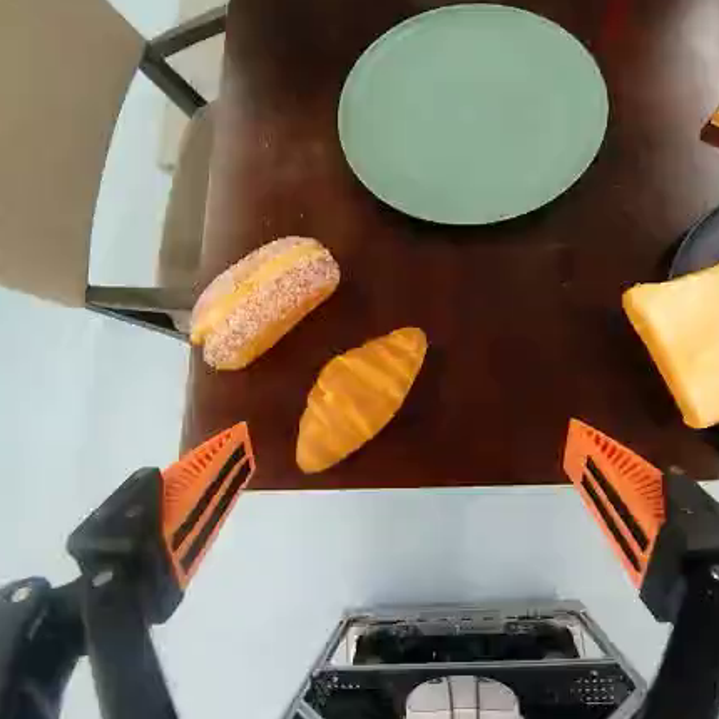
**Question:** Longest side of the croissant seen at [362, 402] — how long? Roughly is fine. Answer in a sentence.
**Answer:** That's around 136 mm.

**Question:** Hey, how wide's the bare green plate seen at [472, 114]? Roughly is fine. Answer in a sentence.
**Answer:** I'd say 254 mm.

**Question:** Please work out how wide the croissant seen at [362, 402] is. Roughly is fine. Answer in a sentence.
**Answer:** I'd estimate 66 mm.

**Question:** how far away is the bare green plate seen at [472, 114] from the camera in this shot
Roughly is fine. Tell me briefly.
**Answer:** Roughly 387 mm from the viewpoint.

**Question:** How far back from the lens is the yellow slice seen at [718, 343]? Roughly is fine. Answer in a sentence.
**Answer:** It's about 291 mm away.

